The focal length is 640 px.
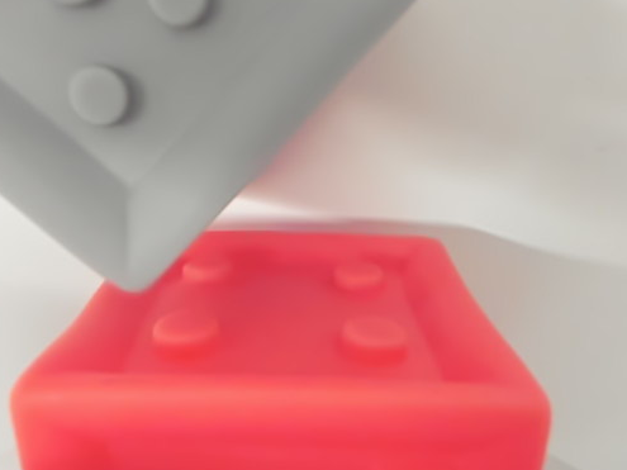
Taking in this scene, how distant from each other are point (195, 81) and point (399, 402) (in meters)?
0.040

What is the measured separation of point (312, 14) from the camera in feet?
0.220

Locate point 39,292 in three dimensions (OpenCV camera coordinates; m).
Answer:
(-0.054, 0.011, 0.127)

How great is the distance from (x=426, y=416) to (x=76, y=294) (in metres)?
0.085

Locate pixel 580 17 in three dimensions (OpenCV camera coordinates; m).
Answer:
(0.047, -0.038, 0.115)

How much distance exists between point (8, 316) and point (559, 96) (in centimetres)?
11.4

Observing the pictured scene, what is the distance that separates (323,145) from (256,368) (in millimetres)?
60

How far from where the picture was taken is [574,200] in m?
0.125

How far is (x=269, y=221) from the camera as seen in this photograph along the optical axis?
0.406 ft

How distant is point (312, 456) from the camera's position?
6.7 cm

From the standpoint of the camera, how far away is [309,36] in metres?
0.067

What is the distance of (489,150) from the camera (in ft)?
0.398

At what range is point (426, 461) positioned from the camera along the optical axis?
0.223ft

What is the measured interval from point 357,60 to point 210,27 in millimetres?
16

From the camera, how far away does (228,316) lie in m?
0.082

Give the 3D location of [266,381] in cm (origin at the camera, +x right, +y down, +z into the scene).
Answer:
(-0.5, 1.5, 6.7)

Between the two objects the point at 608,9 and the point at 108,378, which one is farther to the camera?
the point at 608,9

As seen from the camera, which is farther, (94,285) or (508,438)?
(94,285)

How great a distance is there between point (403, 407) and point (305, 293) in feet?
0.092

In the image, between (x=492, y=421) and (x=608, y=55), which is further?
(x=608, y=55)

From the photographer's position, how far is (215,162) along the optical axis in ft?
0.228
